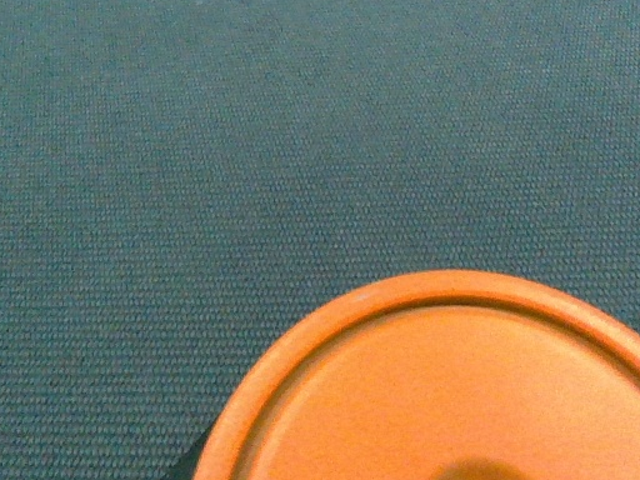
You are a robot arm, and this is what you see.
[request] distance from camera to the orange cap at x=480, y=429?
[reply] 0.063 m
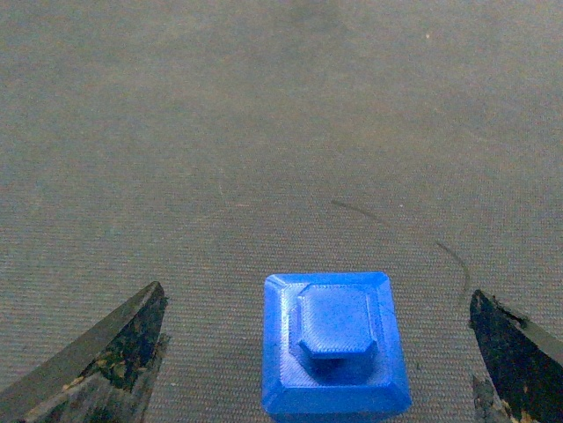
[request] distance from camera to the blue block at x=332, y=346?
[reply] 0.098 m
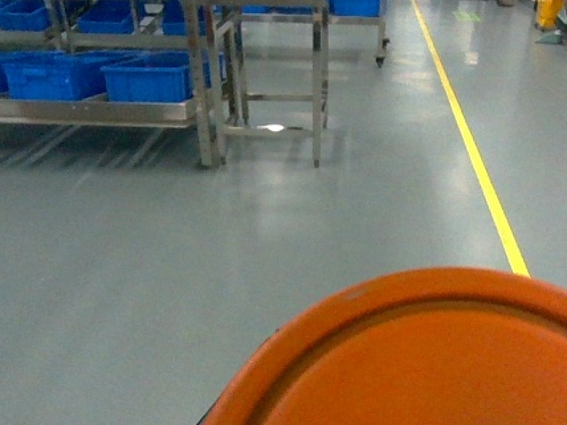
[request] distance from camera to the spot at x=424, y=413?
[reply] 0.084 m
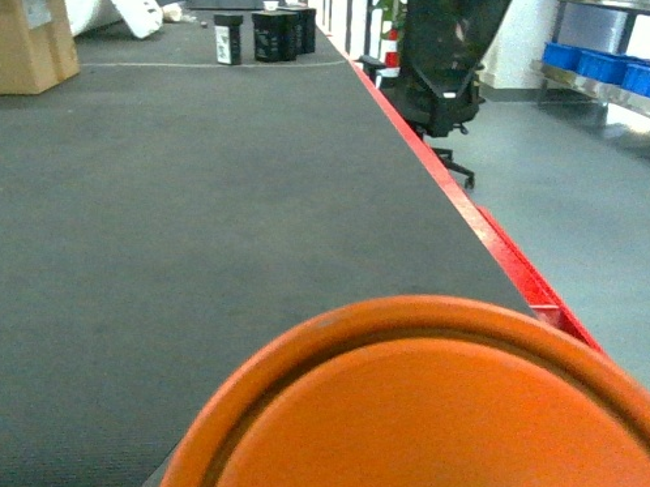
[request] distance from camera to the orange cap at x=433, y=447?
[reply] 0.075 m
